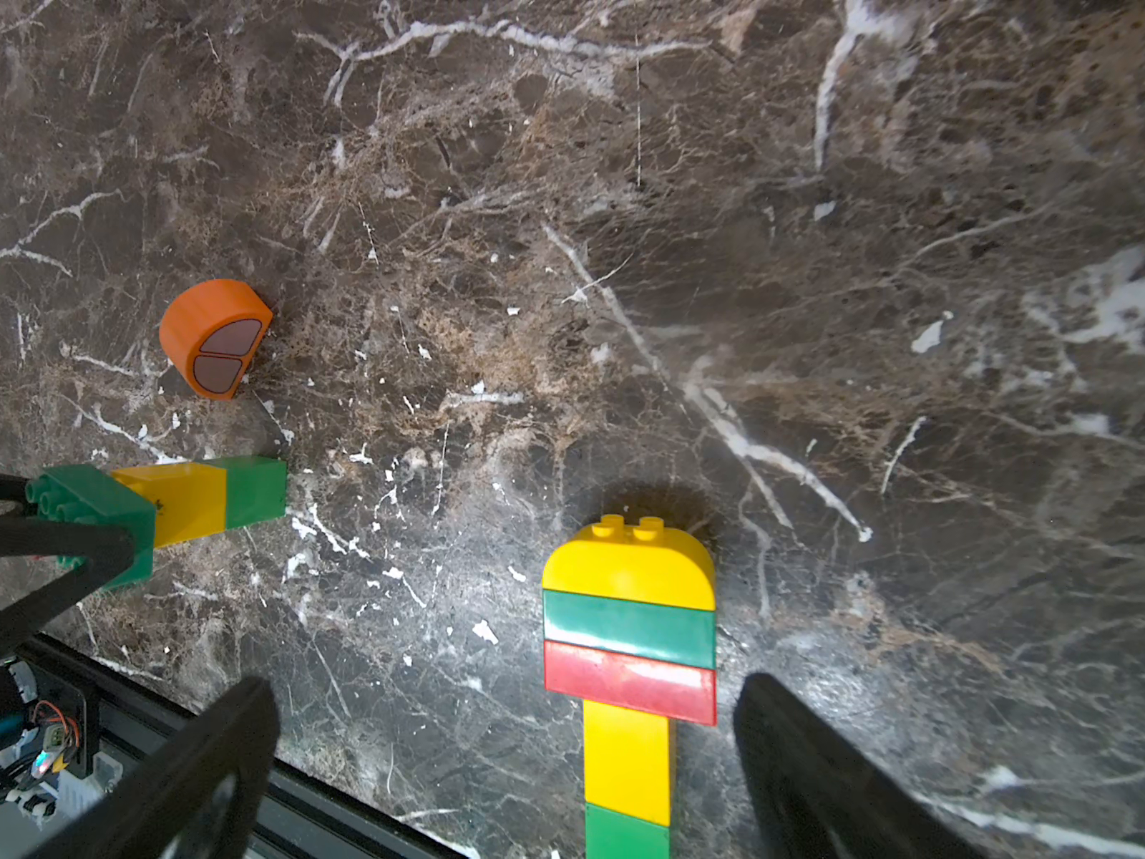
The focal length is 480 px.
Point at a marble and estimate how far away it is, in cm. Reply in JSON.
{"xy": [748, 270], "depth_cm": 18.6}
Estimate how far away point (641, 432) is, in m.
0.205
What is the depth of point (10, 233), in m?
0.420
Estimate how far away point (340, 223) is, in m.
0.268
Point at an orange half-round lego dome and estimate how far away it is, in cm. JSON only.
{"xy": [215, 323], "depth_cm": 26.7}
